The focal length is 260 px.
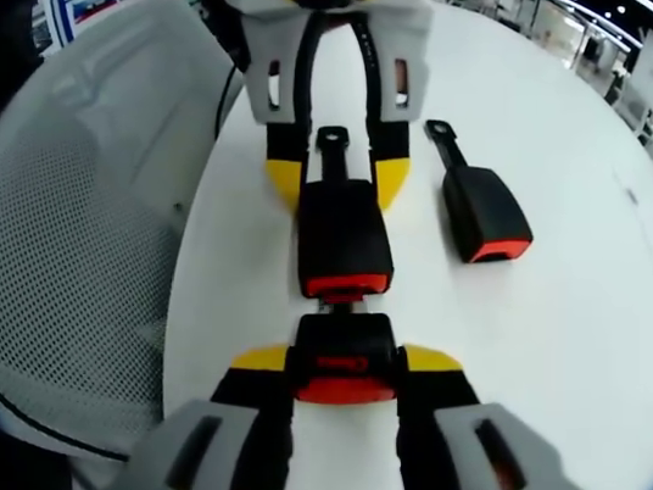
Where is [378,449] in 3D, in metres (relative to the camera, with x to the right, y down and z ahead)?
(0.027, 0.113, 0.107)

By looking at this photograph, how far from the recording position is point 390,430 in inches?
4.40

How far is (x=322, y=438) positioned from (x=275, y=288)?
0.09 m

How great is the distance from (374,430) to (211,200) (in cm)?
19.7

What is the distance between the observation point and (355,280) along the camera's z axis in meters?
0.13

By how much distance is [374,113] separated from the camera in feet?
0.41

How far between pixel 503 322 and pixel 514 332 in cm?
1.2

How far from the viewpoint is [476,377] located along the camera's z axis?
12.1cm

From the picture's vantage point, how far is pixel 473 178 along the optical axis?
0.522 ft

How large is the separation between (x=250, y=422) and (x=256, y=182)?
0.579 feet

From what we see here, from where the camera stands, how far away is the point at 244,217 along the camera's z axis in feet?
0.60

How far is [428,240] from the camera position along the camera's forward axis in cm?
16.6

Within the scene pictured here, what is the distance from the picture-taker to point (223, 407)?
0.06 m

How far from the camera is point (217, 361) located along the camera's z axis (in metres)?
0.13

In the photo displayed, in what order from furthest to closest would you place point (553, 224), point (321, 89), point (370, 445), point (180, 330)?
point (321, 89) > point (553, 224) > point (180, 330) > point (370, 445)

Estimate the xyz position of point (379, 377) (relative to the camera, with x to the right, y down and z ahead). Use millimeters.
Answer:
(23, 60, 105)

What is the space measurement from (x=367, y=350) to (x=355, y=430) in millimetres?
53

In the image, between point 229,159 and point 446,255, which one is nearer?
point 446,255

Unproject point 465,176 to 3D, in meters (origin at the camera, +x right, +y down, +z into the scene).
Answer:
(0.100, -0.049, 0.161)

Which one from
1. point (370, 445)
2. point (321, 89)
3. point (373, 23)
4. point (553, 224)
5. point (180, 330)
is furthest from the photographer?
point (321, 89)

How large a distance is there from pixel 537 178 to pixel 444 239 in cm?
15.2

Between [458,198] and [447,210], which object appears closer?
[458,198]

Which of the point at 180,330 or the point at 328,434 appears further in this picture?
the point at 180,330
